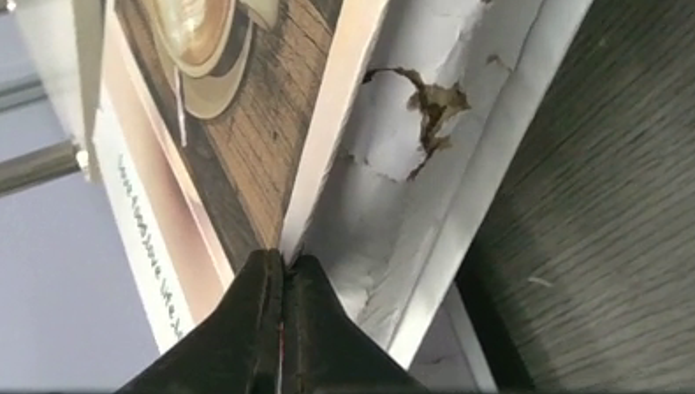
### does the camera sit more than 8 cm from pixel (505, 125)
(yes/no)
yes

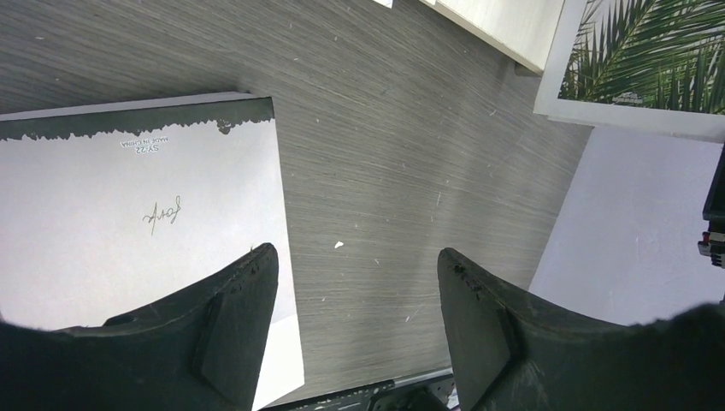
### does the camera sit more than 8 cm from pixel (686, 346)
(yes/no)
no

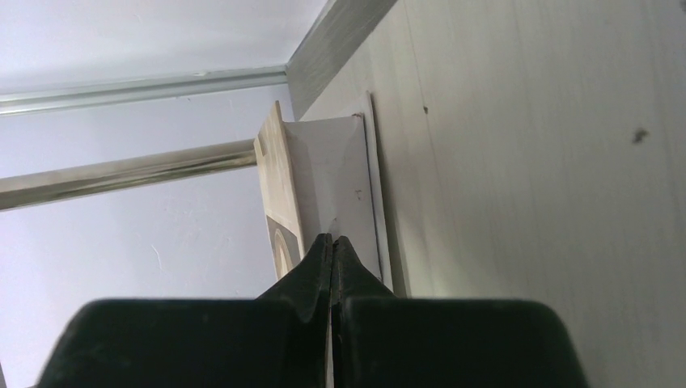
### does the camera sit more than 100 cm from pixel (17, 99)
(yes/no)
no

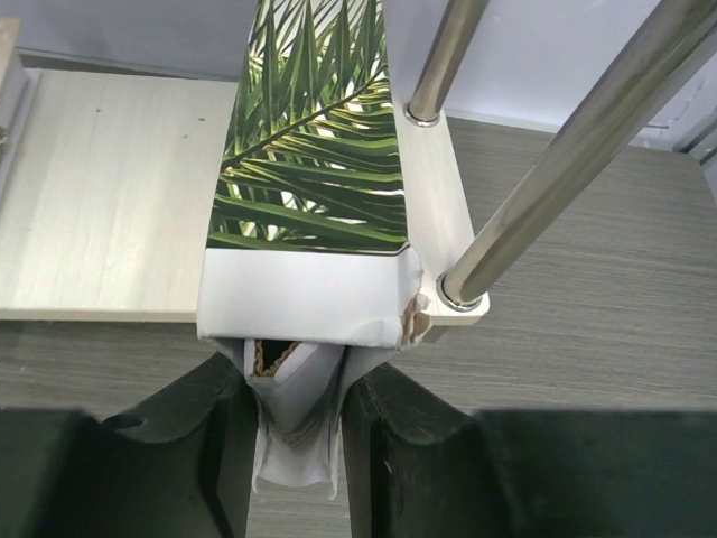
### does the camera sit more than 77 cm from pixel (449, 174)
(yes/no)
no

